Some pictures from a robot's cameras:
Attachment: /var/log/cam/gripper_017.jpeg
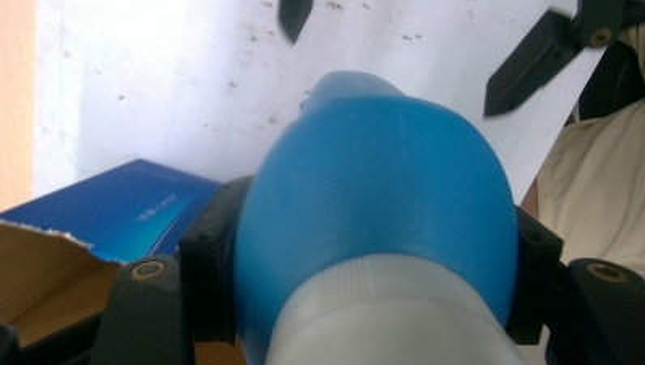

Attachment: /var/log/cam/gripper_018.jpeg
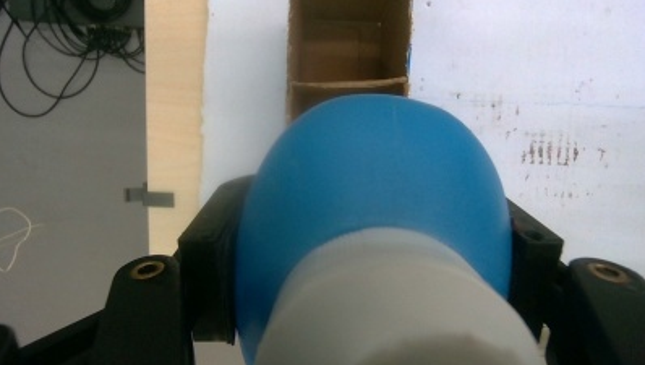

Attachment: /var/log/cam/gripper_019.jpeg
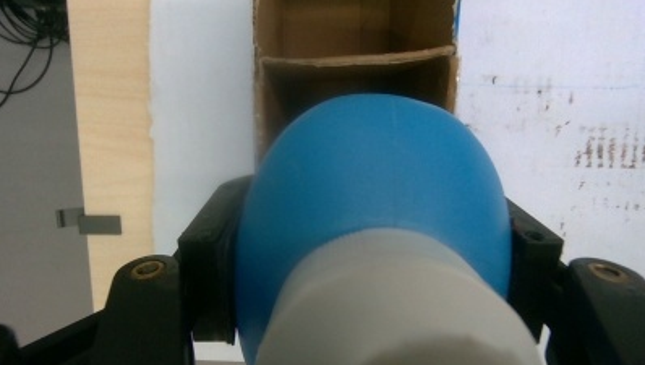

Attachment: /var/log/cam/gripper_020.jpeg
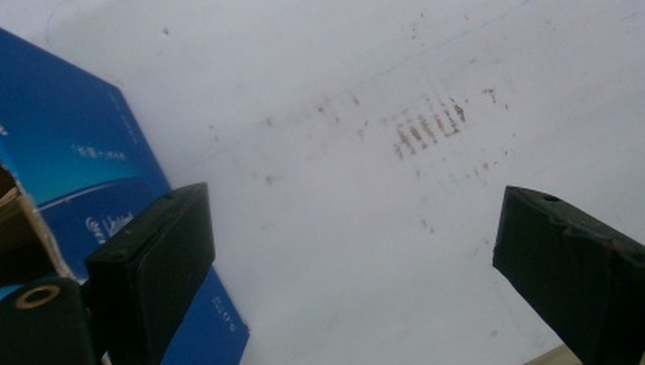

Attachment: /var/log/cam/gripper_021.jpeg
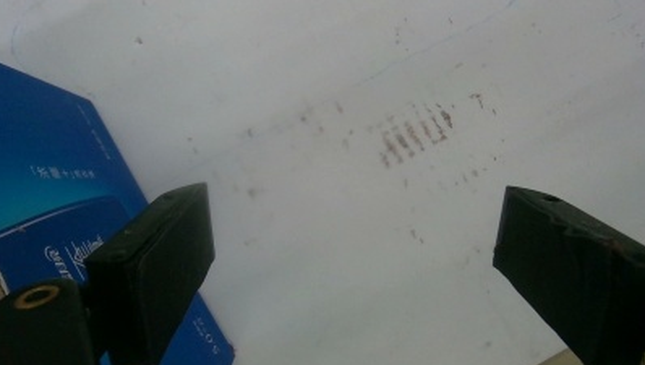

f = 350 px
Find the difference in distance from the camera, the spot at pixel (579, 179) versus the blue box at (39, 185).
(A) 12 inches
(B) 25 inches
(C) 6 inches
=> (C)
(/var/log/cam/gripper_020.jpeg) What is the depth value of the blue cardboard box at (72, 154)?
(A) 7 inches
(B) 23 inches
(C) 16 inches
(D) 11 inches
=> (A)
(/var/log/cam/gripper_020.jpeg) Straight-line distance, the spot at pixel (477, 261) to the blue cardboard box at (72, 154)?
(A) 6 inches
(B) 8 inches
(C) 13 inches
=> (C)
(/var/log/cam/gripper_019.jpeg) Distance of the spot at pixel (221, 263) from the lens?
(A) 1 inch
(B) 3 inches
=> (B)
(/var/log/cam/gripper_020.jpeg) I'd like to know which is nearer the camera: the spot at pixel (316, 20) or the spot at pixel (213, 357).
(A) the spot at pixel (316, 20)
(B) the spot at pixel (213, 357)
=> (B)
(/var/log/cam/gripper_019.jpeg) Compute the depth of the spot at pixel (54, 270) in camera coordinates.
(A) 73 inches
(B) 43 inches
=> (B)
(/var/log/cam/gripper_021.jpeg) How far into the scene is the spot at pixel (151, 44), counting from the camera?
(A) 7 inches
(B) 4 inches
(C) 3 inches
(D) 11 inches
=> (D)
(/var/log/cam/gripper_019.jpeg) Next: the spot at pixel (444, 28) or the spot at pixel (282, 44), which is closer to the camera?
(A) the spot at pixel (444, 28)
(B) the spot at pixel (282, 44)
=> (A)
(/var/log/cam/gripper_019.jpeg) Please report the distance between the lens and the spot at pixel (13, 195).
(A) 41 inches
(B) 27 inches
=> (A)
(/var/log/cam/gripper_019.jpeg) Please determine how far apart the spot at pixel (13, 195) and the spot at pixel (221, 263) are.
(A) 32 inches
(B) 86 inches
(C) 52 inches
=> (C)
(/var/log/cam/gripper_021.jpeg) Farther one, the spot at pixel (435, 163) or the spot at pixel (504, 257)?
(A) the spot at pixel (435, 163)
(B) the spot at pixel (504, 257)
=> (A)
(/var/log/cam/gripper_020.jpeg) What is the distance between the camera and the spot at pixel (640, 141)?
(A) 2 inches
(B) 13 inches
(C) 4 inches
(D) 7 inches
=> (B)
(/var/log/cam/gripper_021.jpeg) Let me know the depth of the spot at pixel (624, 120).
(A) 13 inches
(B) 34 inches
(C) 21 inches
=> (A)
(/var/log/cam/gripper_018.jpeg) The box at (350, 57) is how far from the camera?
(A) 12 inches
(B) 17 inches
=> (B)
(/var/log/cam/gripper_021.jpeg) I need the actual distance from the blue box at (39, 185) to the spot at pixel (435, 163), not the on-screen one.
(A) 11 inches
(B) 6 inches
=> (A)
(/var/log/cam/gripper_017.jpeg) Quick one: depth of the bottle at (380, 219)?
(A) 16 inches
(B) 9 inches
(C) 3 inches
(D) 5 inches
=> (C)
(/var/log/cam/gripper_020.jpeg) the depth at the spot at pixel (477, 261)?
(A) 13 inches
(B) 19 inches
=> (A)
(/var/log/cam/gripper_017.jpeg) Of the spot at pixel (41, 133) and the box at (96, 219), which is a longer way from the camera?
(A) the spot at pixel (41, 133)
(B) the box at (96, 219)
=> (A)
